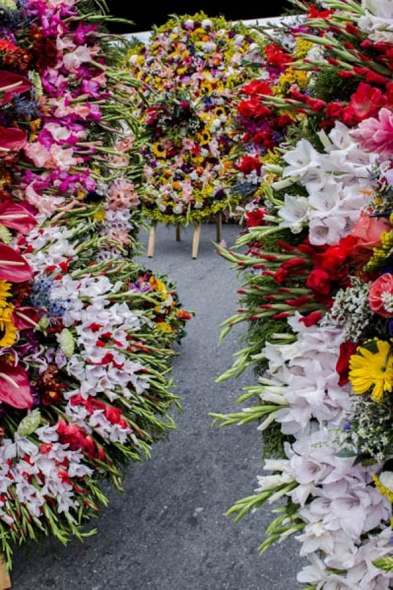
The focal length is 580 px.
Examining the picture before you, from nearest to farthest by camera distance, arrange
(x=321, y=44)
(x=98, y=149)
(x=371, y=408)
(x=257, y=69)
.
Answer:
(x=371, y=408) → (x=321, y=44) → (x=98, y=149) → (x=257, y=69)

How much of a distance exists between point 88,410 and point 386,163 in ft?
3.82

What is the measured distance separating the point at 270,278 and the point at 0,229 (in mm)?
848

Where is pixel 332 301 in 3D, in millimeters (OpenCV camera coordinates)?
(282, 13, 1208)

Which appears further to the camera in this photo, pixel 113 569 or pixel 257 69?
pixel 257 69

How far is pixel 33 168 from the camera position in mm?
1936

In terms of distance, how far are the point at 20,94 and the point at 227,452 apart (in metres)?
1.70

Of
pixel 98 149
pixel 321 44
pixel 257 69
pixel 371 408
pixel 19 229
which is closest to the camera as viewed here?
pixel 371 408

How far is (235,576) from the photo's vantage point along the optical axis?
1.88 meters

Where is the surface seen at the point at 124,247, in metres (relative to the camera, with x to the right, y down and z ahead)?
(-0.34, -0.22, 2.74)

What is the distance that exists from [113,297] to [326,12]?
1151mm

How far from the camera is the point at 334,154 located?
47.3 inches

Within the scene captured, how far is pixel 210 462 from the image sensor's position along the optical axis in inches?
100

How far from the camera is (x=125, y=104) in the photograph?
2424mm

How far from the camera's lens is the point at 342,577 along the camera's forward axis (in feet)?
3.72

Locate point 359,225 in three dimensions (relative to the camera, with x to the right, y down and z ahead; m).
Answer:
(0.31, -0.13, 1.09)

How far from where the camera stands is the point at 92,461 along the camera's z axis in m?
1.85

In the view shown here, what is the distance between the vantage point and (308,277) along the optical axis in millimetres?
1242

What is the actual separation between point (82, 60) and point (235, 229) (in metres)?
4.90

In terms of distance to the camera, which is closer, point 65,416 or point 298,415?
point 298,415

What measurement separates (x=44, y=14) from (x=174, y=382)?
2.02 m

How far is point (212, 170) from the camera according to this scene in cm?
526

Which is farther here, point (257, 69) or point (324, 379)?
point (257, 69)
